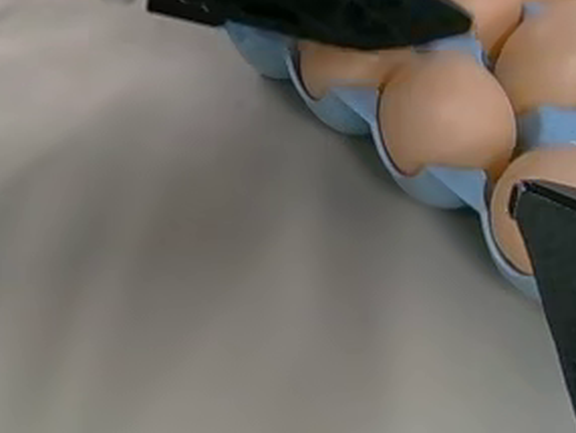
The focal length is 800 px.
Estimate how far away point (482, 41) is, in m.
0.286
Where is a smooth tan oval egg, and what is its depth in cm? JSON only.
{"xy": [444, 107], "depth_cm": 24.2}
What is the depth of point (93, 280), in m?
0.246
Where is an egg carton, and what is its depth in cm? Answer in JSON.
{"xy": [349, 107], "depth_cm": 26.5}
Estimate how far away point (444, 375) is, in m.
0.221
